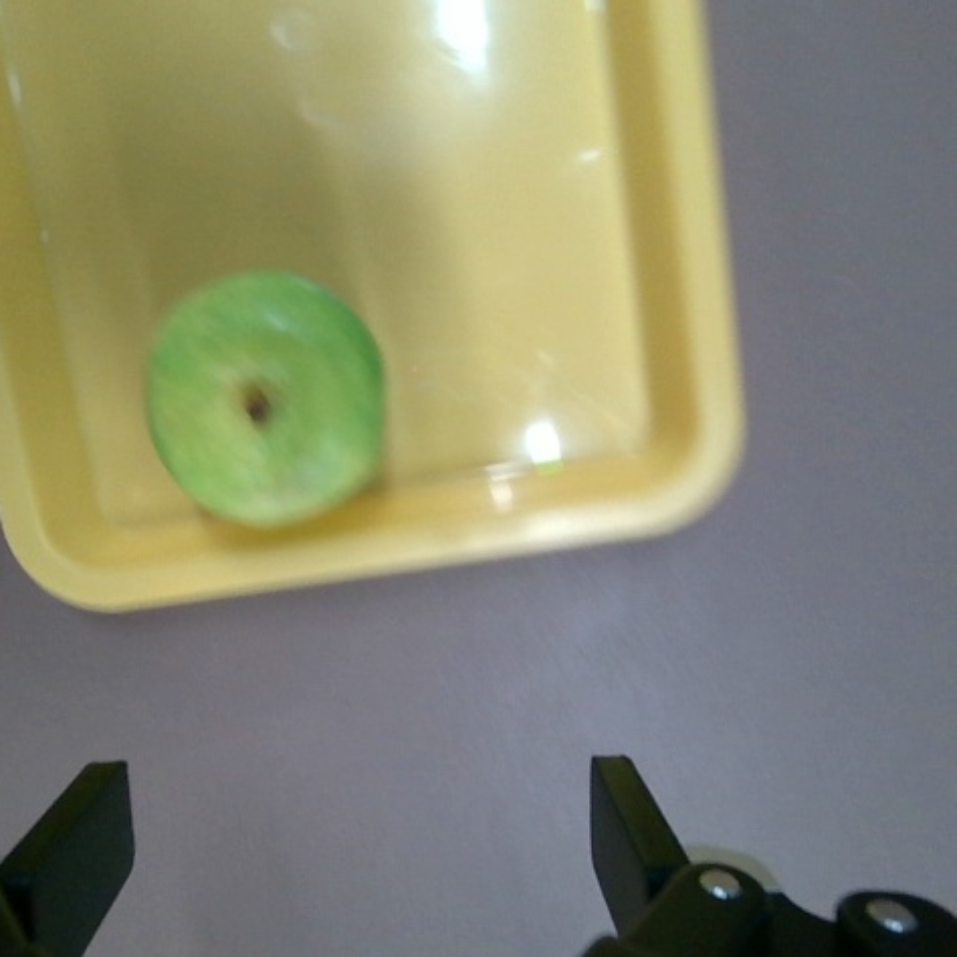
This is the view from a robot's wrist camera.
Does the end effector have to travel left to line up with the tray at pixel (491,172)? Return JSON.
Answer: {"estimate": false}
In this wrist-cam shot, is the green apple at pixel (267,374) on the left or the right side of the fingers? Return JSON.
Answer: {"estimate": "left"}
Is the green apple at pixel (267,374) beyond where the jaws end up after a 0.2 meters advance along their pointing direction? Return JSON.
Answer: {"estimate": false}
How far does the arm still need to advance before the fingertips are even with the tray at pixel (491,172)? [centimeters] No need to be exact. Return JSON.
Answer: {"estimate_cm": 14}
